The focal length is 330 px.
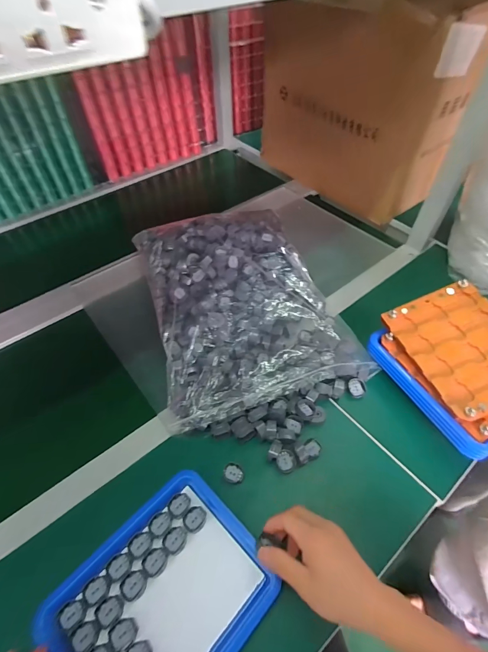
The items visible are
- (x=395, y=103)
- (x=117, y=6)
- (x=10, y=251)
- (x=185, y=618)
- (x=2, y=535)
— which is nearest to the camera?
(x=117, y=6)

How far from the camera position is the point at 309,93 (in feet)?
2.533

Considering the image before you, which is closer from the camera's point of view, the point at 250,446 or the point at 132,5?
the point at 132,5

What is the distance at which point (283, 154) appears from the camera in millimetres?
983

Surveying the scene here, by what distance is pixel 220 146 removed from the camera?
1.110 m

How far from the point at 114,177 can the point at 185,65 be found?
0.356 metres

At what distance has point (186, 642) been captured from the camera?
0.353 metres

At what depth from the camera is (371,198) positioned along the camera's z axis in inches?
30.64

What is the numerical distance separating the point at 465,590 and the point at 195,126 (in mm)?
1430

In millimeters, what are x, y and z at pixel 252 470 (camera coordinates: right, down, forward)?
(12, 207, 475)

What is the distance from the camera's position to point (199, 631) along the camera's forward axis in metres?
0.359

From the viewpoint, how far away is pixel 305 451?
455 mm

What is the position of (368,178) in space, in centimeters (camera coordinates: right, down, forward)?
(28.6, -33.7, 76.2)

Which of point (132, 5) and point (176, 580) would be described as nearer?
point (132, 5)

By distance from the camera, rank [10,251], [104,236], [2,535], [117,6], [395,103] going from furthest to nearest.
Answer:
[104,236] → [10,251] → [395,103] → [2,535] → [117,6]

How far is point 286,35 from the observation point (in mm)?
753

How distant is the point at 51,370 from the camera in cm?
85.4

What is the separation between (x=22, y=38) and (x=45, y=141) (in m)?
0.829

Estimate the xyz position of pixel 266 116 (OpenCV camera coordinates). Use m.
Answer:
(0.063, -0.597, 0.945)

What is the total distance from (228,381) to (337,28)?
70.1 centimetres

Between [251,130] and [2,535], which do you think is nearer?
[2,535]

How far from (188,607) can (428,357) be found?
440 mm

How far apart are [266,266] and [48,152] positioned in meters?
0.662
